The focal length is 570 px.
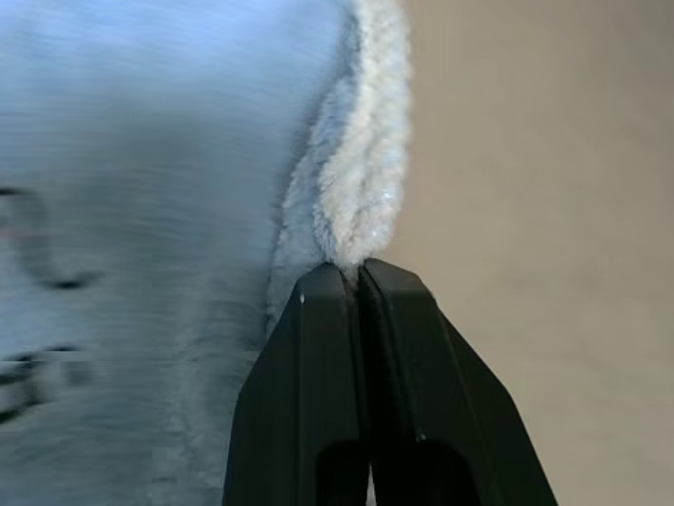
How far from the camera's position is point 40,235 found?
11.6 centimetres

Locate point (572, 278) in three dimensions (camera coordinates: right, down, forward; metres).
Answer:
(0.066, 0.007, 0.164)

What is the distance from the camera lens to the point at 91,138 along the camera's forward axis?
0.120 metres

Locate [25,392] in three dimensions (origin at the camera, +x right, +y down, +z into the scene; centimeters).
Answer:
(-6.1, 2.7, 10.6)

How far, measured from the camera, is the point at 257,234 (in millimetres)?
111

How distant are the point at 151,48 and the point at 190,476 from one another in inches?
3.62

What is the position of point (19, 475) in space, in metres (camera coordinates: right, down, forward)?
(-0.058, 0.041, 0.100)

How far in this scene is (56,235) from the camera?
11.6cm

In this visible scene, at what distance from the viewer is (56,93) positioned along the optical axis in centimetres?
12.2

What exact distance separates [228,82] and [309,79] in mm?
18

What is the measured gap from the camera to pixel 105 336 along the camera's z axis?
10.8 cm

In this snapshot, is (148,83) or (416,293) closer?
(416,293)

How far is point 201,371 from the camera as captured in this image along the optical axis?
0.101 metres

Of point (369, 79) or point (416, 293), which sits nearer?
point (416, 293)

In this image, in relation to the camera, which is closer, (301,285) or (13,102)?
(301,285)

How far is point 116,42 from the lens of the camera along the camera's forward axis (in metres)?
0.125

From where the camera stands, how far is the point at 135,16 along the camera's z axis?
126 millimetres

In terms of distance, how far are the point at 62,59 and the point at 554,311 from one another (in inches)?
5.61

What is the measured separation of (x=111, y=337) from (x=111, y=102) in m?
0.053

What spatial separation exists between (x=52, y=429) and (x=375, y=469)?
0.066 metres
